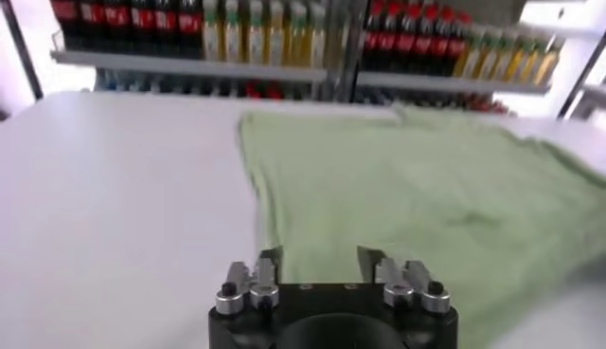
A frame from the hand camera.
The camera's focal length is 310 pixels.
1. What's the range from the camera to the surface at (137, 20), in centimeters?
Roughly 95.4 centimeters.
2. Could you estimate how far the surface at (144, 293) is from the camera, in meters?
Roughly 0.250 meters.
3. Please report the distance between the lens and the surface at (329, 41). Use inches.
Roughly 42.7 inches.
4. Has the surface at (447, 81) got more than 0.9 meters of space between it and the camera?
Yes.
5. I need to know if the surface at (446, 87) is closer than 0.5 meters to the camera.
No.
